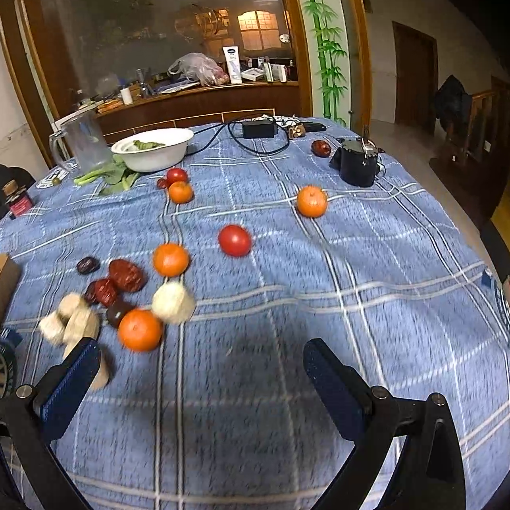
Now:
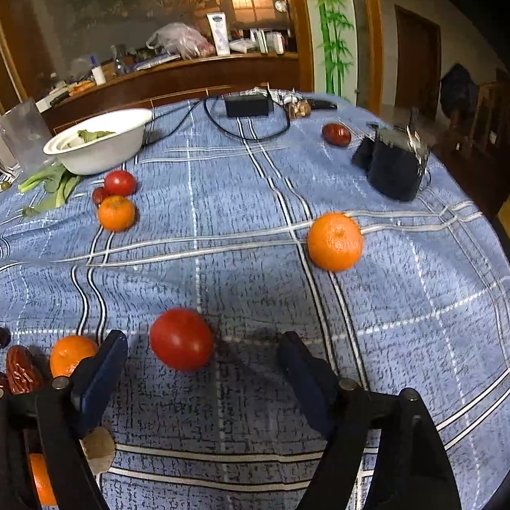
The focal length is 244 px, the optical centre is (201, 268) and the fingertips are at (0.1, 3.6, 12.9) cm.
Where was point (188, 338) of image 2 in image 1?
[240, 237]
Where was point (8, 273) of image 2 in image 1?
[96, 227]
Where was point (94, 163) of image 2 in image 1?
[151, 164]
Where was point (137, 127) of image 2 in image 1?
[183, 141]
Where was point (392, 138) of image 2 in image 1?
[352, 146]
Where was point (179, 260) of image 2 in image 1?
[225, 215]
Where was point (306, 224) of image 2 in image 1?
[297, 196]
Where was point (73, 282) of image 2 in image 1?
[160, 224]
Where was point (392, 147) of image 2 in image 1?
[350, 151]
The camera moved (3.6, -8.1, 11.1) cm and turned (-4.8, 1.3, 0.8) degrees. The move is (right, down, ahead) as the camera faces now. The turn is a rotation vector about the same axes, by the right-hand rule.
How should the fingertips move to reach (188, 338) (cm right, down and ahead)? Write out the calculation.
Same point in image 1: (240, 237)
Lens distortion: small
Corrected for the turn = (240, 237) rotated by (4.8, -1.3, -0.8) degrees = (234, 216)
Shift in y = 216 − 338 = -122 px
Pixels from centre = 216 − 268 = -52 px
Depth = (focal length × move down − pixels from centre × move ahead) / shift = (244 × (-8.1) − (-52) × 11.1) / (-122) = (-1976.4 − (-577.2)) / (-122) = -1399.2 / (-122) = 11.5 cm
Right of the camera = (x − centre x) × depth / focal length = (188 − 201) × 11.5 / 244 = -0.6 cm
Down from the camera = (y − centre y) × depth / focal length = (338 − 268) × 11.5 / 244 = 3.3 cm
Offset = (right, down, depth) − fingertips = (-0.6, 3.3, 11.5) − (0.1, 3.6, 12.9) = (-0.7, -0.3, -1.4) cm
Between the fingers? yes
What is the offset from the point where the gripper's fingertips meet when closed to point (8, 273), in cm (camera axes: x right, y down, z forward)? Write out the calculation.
Same point in image 1: (96, 227)
Lens distortion: too large to triangulate
Depth ≈ 18.2 cm
Right of the camera ≈ -18.7 cm
Down from the camera ≈ 0.5 cm
Offset = (right, down, depth) − fingertips = (-18.7, 0.5, 18.2) − (0.1, 3.6, 12.9) = (-18.8, -3.1, 5.3) cm
Between the fingers? no
